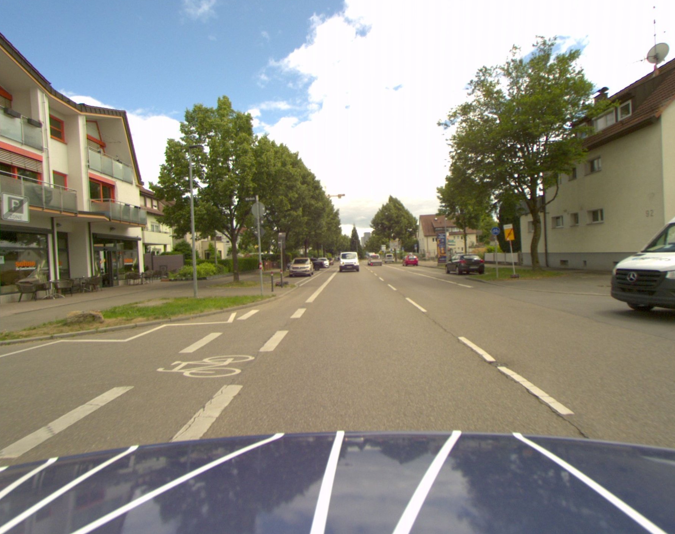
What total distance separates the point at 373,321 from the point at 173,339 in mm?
4604

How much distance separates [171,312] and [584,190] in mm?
22396

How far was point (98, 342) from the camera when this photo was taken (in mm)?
7620

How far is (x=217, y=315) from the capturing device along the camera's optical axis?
1003cm

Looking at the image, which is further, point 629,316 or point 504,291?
point 504,291

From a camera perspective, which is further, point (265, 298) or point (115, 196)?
point (115, 196)

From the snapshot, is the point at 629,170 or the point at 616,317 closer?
the point at 616,317

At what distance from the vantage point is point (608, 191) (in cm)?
1801

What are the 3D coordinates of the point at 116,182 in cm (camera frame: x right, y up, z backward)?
(-1250, 480, -1952)

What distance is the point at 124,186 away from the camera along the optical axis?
2196 cm

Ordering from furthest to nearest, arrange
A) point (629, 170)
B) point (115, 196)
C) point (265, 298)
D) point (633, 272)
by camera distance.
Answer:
point (115, 196) → point (629, 170) → point (265, 298) → point (633, 272)

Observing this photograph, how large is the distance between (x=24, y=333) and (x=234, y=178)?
11.2 m

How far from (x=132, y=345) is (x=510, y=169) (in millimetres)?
17923

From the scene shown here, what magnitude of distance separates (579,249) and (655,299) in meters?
15.9

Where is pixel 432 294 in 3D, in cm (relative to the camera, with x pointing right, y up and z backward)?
(383, -108, -1380)

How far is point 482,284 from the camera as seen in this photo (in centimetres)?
1745

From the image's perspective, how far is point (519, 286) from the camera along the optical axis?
602 inches

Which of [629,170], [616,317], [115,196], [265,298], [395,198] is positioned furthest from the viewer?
[395,198]

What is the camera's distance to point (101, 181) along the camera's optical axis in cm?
1971

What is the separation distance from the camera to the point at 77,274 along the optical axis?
1834 centimetres

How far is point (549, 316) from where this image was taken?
8493 mm

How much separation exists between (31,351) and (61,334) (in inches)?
33.0

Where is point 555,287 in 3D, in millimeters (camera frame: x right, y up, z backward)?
(9127, -828, -14285)
